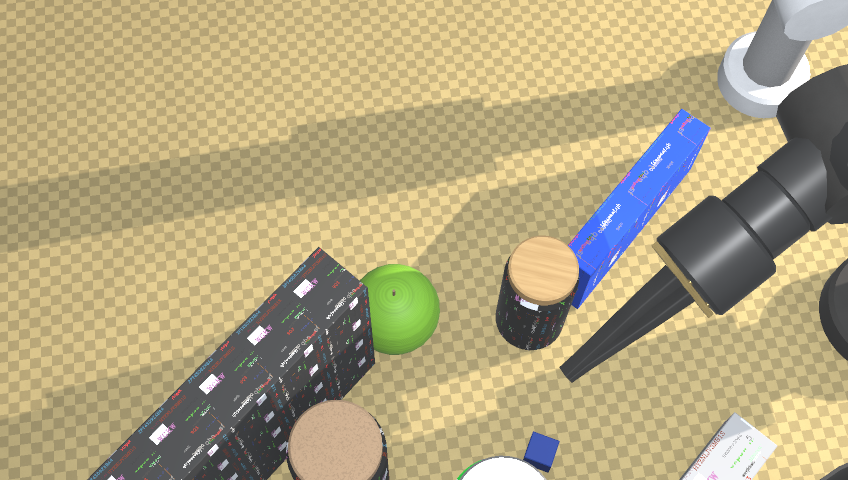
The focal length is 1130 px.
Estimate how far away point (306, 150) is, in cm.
116.3
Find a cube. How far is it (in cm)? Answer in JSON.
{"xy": [541, 451], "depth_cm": 101.6}
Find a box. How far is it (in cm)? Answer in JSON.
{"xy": [636, 200], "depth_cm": 104.5}
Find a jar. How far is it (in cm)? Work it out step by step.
Location: (536, 292)
Opposite edges: (502, 281), (570, 304)
Size in pixels = √((570 − 502)² + (304 − 281)²) = 72 px
True size ≈ 6.2 cm
Distance = focal length × true size ÷ size in pixels = 1130 × 6.2 ÷ 72 = 97.3 cm
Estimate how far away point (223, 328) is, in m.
1.086
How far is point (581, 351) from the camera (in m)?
0.953
